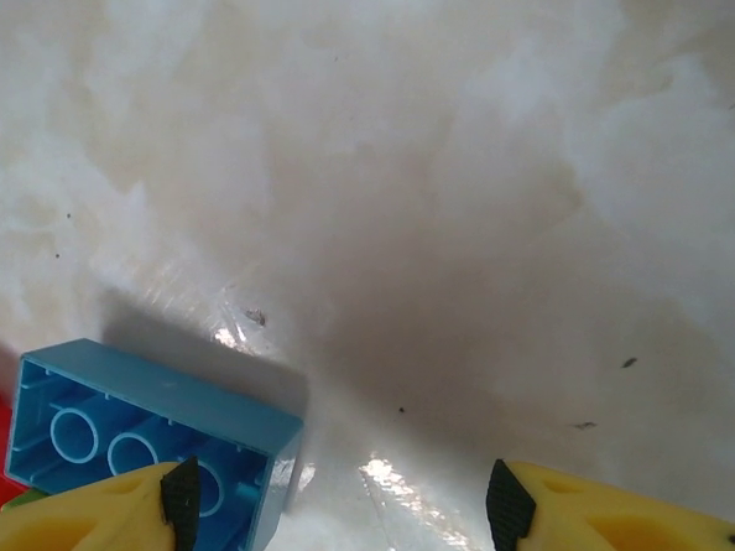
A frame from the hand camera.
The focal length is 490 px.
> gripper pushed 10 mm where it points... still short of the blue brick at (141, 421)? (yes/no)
yes
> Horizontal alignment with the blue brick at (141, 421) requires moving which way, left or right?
left
